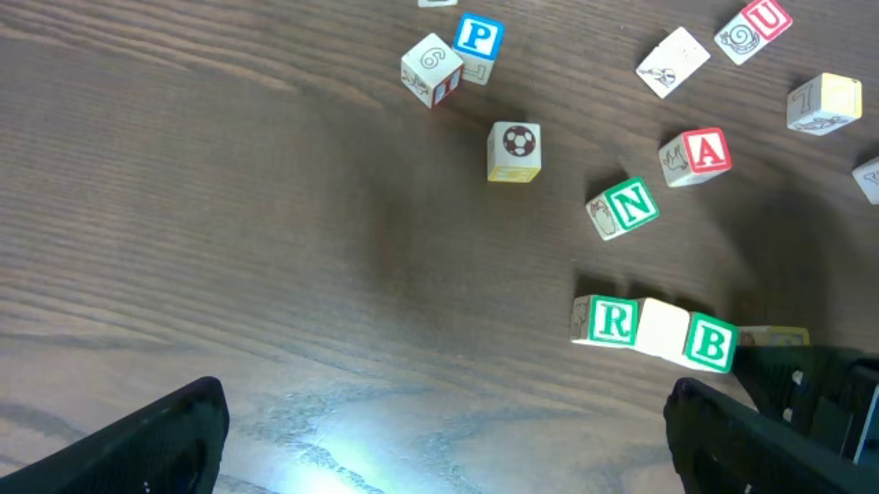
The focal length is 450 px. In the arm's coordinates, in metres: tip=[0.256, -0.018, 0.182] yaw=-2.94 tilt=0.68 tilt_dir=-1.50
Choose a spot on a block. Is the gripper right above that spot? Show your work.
Block: pixel (431, 63)
Going straight down, the gripper lands at: (408, 364)
Error right in the image ~ 0.009 m
Error up in the image ~ 0.190 m
Image right, in the arm's axes = (cos(yaw), sin(yaw)) = (cos(-2.94), sin(-2.94)) = (-0.980, -0.200)
Image up, in the arm's axes = (-sin(yaw), cos(yaw)) = (0.200, -0.980)
Move = error right * image right + error up * image up = 0.009 * (-0.980, -0.200) + 0.190 * (0.200, -0.980) = (0.029, -0.188) m
New position = tip + move = (0.256, -0.018) + (0.029, -0.188) = (0.285, -0.206) m
Length of the move = sqrt(0.029**2 + (-0.188)**2) = 0.190 m
Lined up (within 0.02 m)? 0.190 >= 0.02, so no
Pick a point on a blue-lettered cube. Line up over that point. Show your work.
Blue-lettered cube: pixel (481, 32)
Going straight down, the gripper lands at: (408, 364)
Error right in the image ~ 0.042 m
Error up in the image ~ 0.216 m
Image right, in the arm's axes = (cos(yaw), sin(yaw)) = (cos(-2.94), sin(-2.94)) = (-0.980, -0.200)
Image up, in the arm's axes = (-sin(yaw), cos(yaw)) = (0.200, -0.980)
Move = error right * image right + error up * image up = 0.042 * (-0.980, -0.200) + 0.216 * (0.200, -0.980) = (0.002, -0.220) m
New position = tip + move = (0.256, -0.018) + (0.002, -0.220) = (0.258, -0.238) m
Length of the move = sqrt(0.002**2 + (-0.220)**2) = 0.220 m
Lined up before the move (within 0.02 m)? 0.220 >= 0.02, so no
